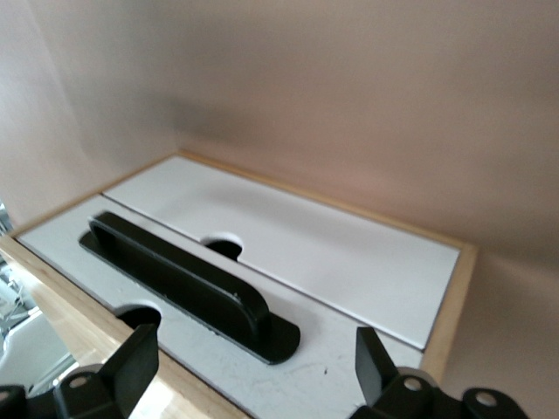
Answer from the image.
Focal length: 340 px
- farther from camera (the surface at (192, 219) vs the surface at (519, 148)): the surface at (192, 219)
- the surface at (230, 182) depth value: 34.4cm
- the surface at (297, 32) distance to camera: 25.4cm
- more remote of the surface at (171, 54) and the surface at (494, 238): the surface at (171, 54)
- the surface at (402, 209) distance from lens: 28.1cm
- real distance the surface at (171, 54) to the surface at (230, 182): 14.1cm
